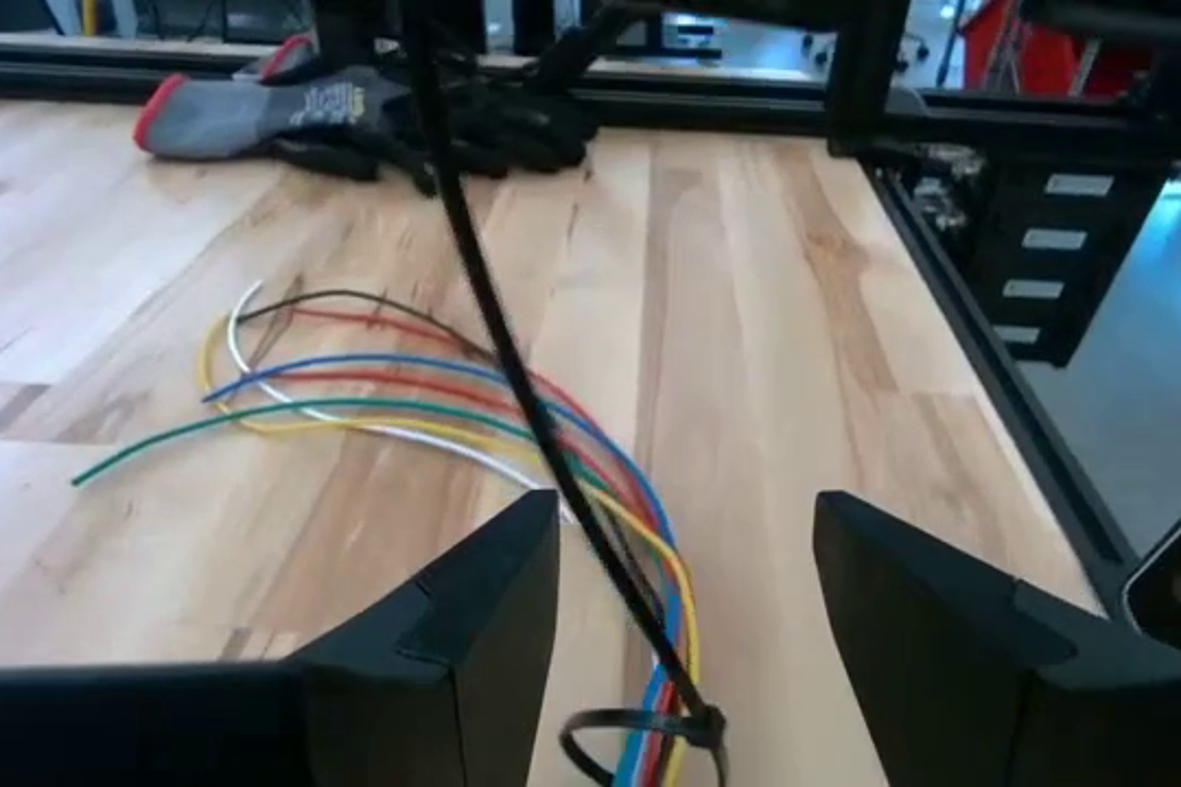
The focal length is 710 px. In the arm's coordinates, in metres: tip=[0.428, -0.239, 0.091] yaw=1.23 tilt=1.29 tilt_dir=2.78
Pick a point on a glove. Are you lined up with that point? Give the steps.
Glove: at (342, 114)
Where the gripper would land if it went straight down: below the picture
Error right in the picture ~ -0.187 m
Error up in the picture ~ 0.377 m
Picture right, in the arm's axes = (cos(yaw), sin(yaw)) = (cos(1.23), sin(1.23)) = (0.334, 0.942)
Picture up, in the arm's axes = (-sin(yaw), cos(yaw)) = (-0.942, 0.334)
Move = error right * picture right + error up * picture up = -0.187 * (0.334, 0.942) + 0.377 * (-0.942, 0.334) = (-0.418, -0.050) m
Target = tip + move = (0.428, -0.239) + (-0.418, -0.050) = (0.010, -0.289) m
Distance to move = sqrt((-0.418)**2 + (-0.050)**2) = 0.421 m
Lined up (within 0.02 m)? 0.421 >= 0.02, so no
